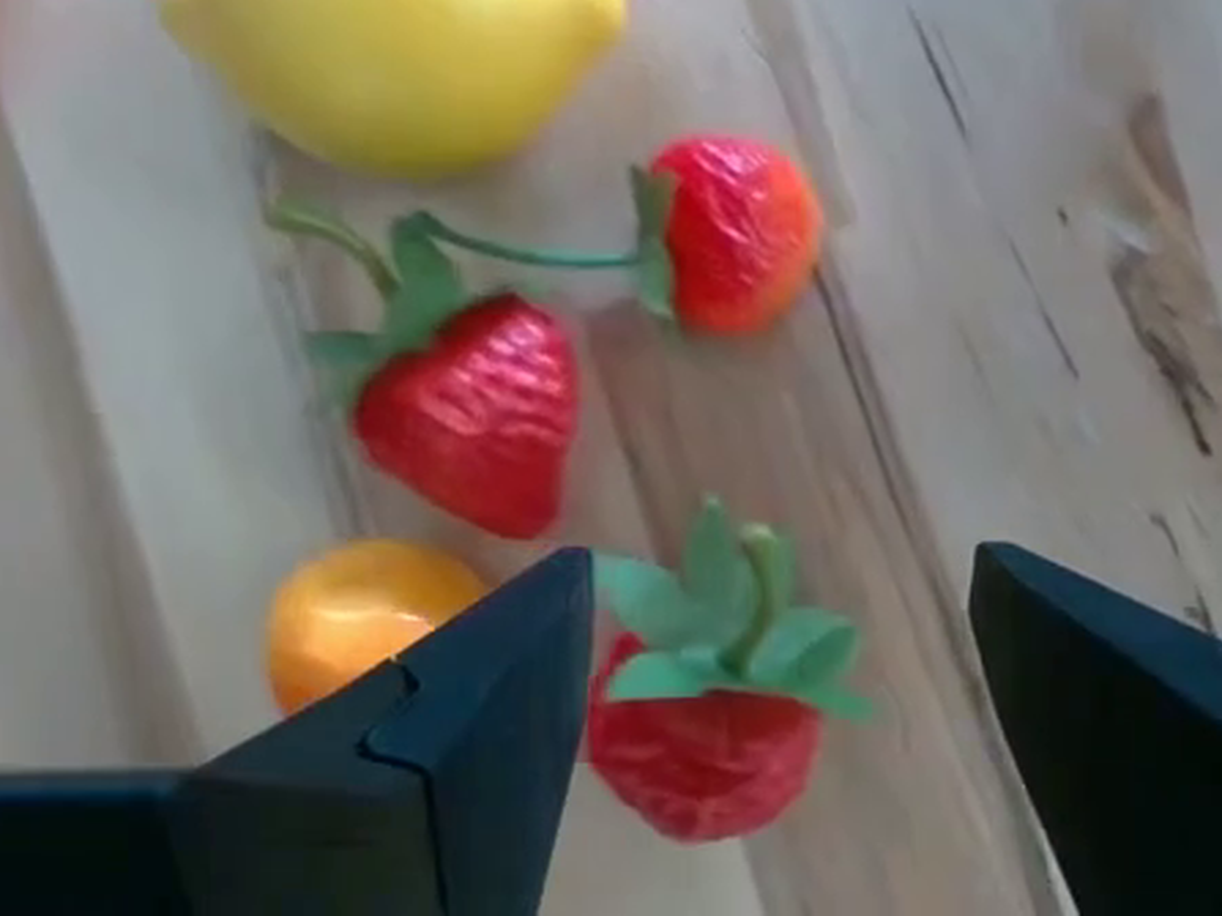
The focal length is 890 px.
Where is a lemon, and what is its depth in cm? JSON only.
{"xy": [403, 42], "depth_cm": 10.1}
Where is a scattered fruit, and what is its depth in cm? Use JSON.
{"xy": [378, 591], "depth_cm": 11.5}
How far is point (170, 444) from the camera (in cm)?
14.8
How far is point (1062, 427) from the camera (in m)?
0.12
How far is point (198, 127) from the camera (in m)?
0.14
